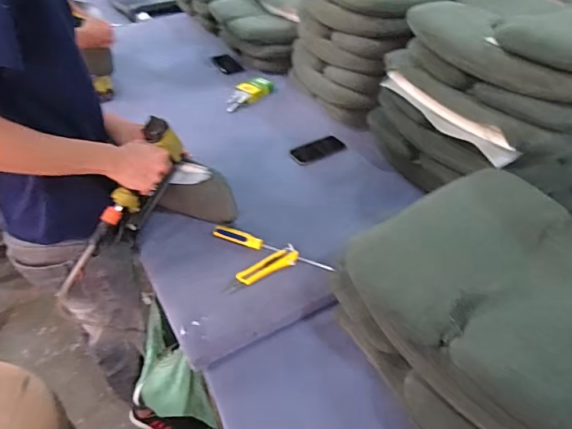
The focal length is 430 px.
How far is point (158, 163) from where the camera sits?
2.645 ft

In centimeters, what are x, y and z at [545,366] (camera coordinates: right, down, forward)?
(33.5, 19.6, 56.1)

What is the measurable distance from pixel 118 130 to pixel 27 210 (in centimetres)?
23.6

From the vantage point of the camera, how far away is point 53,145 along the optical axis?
68.0 centimetres

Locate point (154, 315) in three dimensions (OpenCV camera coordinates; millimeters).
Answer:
(-332, 254, 1093)

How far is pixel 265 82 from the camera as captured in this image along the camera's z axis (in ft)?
5.131

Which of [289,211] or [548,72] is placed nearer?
[548,72]

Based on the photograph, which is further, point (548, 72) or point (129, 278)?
point (129, 278)

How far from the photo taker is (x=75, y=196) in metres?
0.781

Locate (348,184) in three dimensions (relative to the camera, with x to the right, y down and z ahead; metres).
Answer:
(0.155, -0.074, 1.081)

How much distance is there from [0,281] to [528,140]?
210.5cm

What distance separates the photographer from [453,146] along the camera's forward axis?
97.9cm

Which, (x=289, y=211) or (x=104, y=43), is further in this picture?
(x=104, y=43)

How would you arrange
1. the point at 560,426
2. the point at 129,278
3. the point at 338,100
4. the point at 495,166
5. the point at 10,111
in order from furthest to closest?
the point at 338,100 > the point at 129,278 > the point at 495,166 > the point at 10,111 > the point at 560,426

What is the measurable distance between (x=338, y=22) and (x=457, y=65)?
0.462 m

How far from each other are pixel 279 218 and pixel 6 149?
22.29 inches

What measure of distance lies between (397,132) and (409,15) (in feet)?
0.915

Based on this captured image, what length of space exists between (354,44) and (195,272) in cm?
80.4

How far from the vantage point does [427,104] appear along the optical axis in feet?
3.333

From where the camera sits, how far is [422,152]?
1.076 meters

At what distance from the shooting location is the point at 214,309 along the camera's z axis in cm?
87.4

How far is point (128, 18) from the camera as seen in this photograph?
2113 millimetres

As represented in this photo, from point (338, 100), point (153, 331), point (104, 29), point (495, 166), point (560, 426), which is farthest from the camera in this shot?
point (104, 29)
